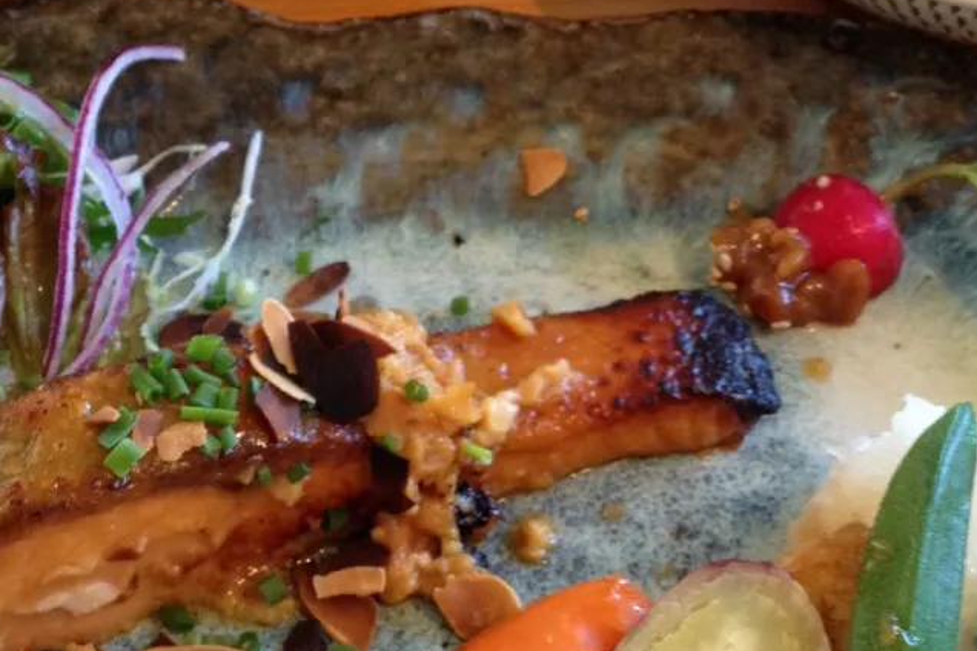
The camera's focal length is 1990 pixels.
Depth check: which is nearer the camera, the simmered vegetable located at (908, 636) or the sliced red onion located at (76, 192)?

the simmered vegetable

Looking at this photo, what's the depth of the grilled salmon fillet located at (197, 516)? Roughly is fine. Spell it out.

thirty-two centimetres

